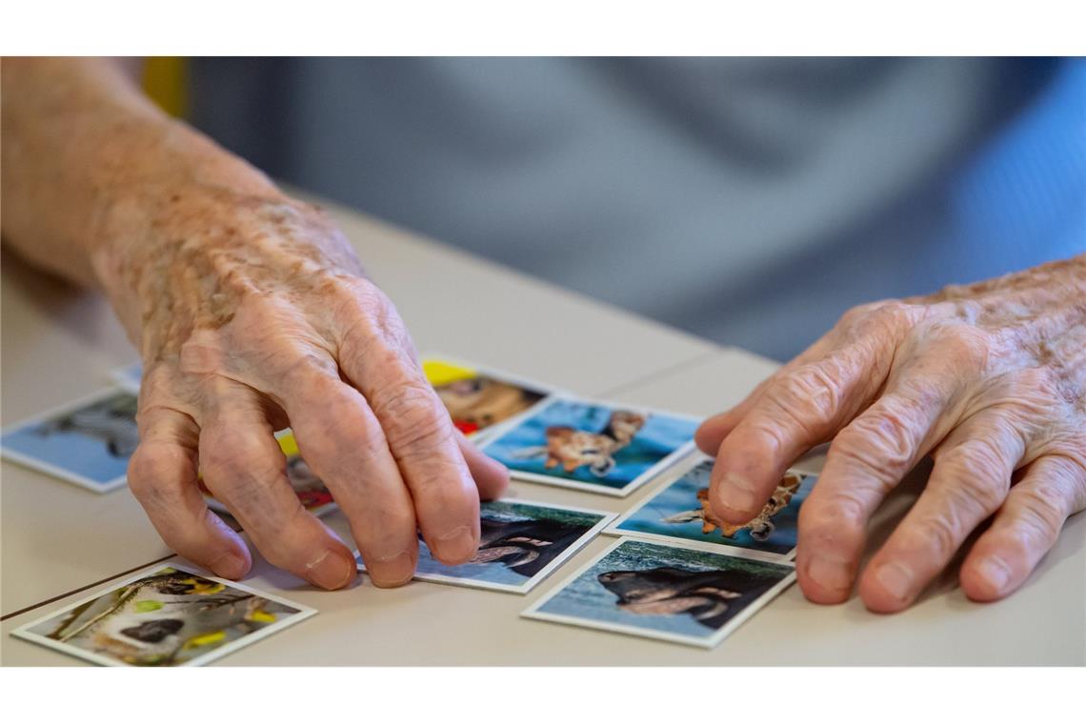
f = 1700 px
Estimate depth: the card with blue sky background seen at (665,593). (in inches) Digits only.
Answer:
18.6
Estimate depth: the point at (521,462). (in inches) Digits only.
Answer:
22.5
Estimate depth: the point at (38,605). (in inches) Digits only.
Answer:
19.6
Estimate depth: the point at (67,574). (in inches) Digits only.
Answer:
20.3
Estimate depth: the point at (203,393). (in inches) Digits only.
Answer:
20.0
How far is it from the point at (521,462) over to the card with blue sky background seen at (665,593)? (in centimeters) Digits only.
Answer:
11.1
